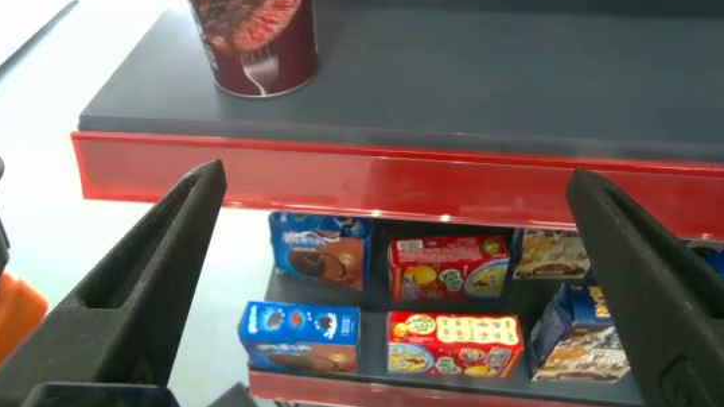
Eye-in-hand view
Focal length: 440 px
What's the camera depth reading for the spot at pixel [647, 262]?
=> 90 millimetres
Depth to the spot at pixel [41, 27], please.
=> 2204 millimetres
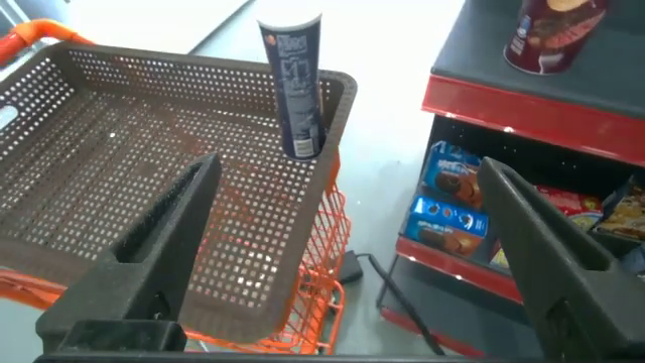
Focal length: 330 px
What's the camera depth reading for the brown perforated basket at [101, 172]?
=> 486 millimetres
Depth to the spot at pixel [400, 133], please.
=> 1549 millimetres
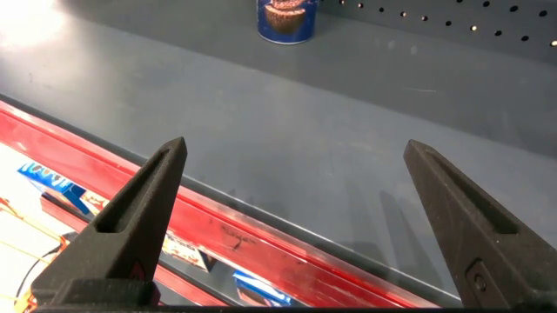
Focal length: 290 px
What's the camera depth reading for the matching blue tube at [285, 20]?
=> 287 millimetres
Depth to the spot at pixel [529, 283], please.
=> 64 millimetres
